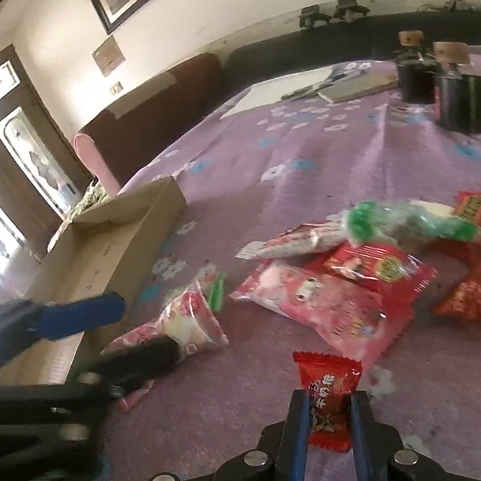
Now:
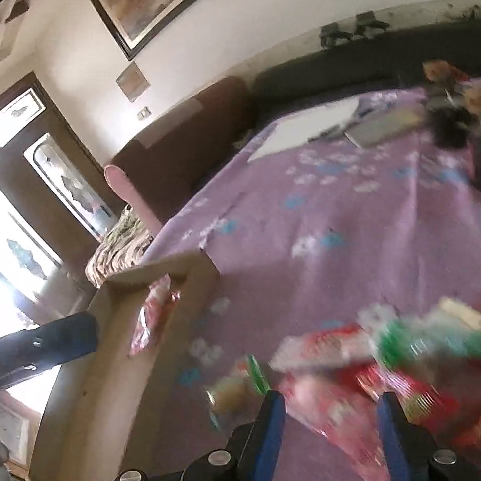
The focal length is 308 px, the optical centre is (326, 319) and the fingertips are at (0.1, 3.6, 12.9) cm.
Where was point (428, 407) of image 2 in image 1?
[403, 270]
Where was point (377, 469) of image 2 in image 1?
[353, 341]
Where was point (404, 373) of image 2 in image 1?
[377, 244]
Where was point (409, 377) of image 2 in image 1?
[383, 247]
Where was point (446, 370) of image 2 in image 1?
[419, 250]
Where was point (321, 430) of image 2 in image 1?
[289, 307]
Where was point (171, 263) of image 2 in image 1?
[138, 195]
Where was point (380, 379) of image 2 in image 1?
[352, 255]
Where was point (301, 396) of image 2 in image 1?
[268, 282]
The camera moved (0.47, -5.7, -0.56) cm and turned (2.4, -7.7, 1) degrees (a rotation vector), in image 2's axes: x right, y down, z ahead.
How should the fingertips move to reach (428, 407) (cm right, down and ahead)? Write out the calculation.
In image 1: (403, 270)
Lens distortion: small
Corrected for the turn = (403, 270) rotated by (-2.4, 7.7, -1) degrees = (447, 280)
Parallax in y = 280 − 407 = -127 px
Pixels from centre = 280 − 319 = -39 px
Depth = (focal length × move down − pixels from centre × move ahead) ÷ parallax = (308 × (-5.7) − (-39) × (-0.56)) ÷ (-127) = (-1755.6 − 21.84) ÷ (-127) = -1777.44 ÷ (-127) = 14.0 cm
Right of the camera ≈ 5.0 cm
Down from the camera ≈ 4.3 cm
From the fingertips = (right, down, depth) − fingertips = (5.0, 4.3, 14.0) − (0.1, 3.6, 12.9) = (4.9, 0.7, 1.1) cm
Would the fingertips close on that exact spot? maybe
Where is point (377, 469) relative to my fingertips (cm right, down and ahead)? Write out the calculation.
In image 1: (353, 341)
Lens distortion: too large to triangulate
Depth ≈ 13.2 cm
Right of the camera ≈ 2.4 cm
Down from the camera ≈ 7.1 cm
From the fingertips = (right, down, depth) − fingertips = (2.4, 7.1, 13.2) − (0.1, 3.6, 12.9) = (2.3, 3.5, 0.3) cm
Would the fingertips close on that exact spot? no
